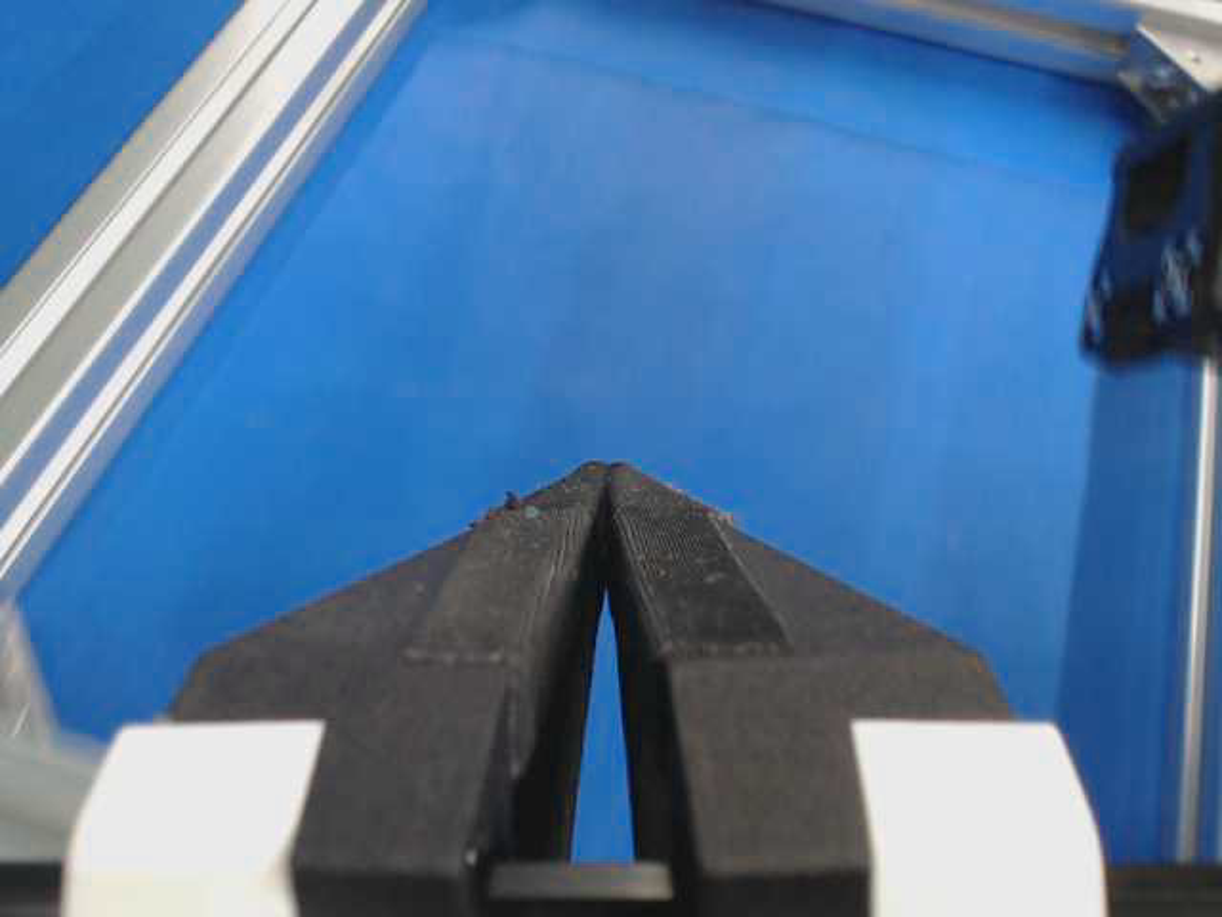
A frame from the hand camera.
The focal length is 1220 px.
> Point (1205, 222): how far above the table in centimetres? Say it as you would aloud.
twelve centimetres
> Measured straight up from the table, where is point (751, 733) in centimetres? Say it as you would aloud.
eighteen centimetres
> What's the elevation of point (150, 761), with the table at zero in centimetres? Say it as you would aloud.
eighteen centimetres
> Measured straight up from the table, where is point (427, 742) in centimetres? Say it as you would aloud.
eighteen centimetres
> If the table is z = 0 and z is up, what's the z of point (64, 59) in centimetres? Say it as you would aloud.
zero centimetres
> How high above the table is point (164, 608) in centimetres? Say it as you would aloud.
zero centimetres
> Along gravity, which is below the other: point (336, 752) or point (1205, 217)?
point (1205, 217)
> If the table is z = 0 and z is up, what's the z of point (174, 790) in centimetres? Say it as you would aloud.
eighteen centimetres
